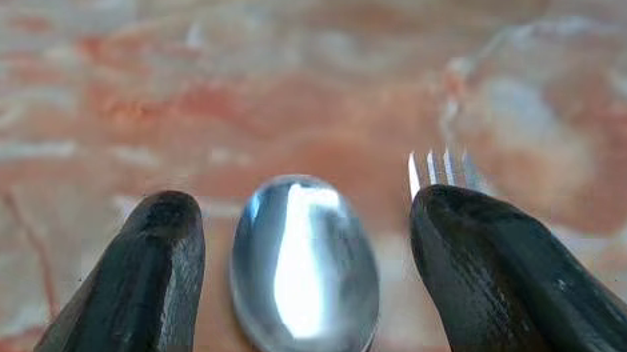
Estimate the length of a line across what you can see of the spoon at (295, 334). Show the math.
Physical span ≈ 3.1 cm
Edges: (247, 334), (374, 334)
Span in pixels = 374 - 247 = 127 px
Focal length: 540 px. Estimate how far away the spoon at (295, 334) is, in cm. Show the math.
Distance = focal length × physical span / span in pixels = 540 × 3.1 / 127 = 13.2 cm
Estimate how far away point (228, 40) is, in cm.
26.3
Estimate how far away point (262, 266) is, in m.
0.142
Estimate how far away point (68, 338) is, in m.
0.062
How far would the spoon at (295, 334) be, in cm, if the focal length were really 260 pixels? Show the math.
Distance = focal length × physical span / span in pixels = 260 × 3.1 / 127 = 6.3 cm
